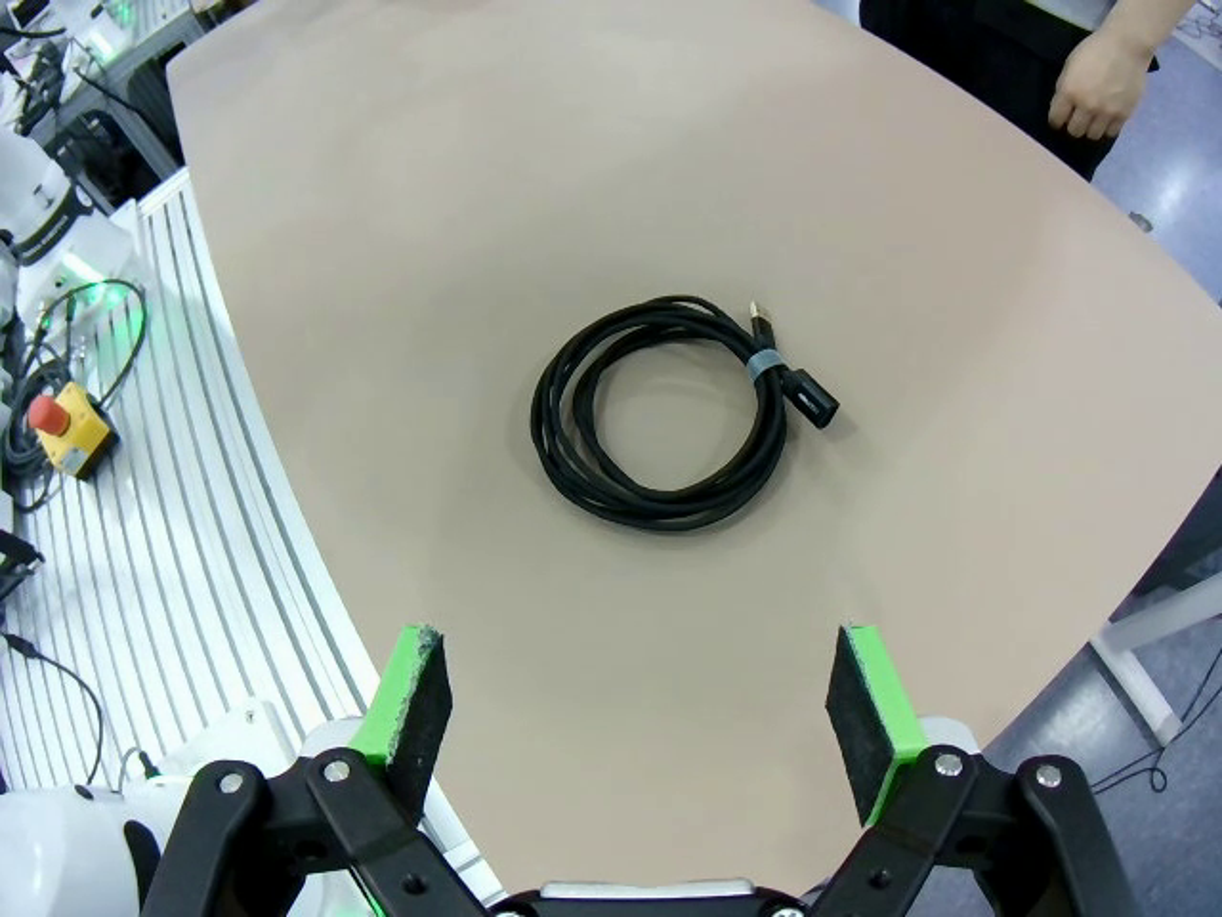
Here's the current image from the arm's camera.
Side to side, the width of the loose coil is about 6.0 inches.
